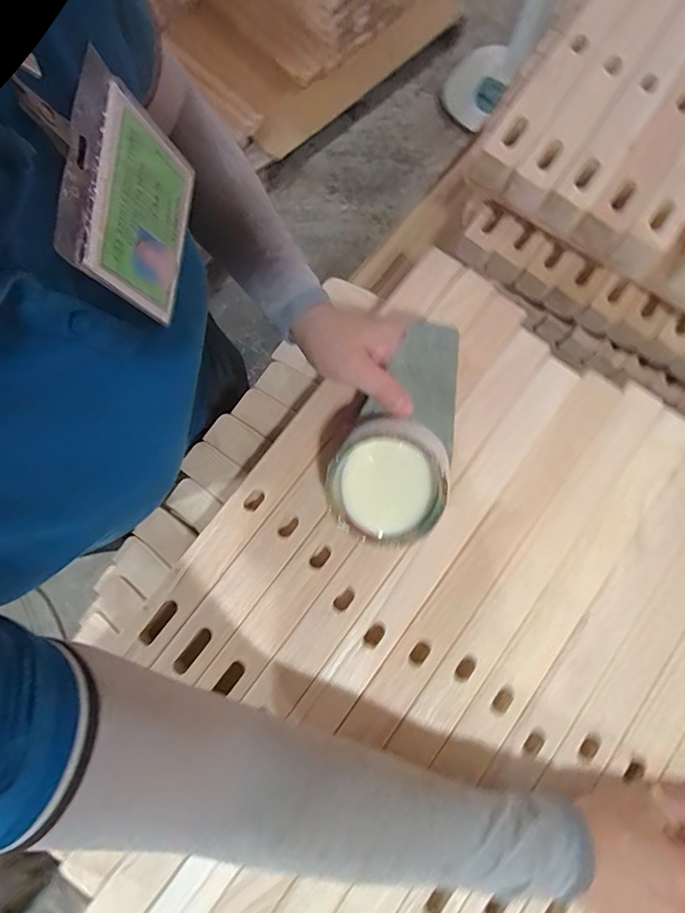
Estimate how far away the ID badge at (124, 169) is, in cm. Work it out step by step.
Opposite edges: (89, 46), (166, 325)
Actual size ≈ 15.0 cm
Apparent size = sqrt((166 - 89)^2 + (325 - 46)^2) = 289 px
Focal length ≈ 480 px
Depth = focal length * actual size / apparent size = 480 * 15.0 / 289 = 24.9 cm
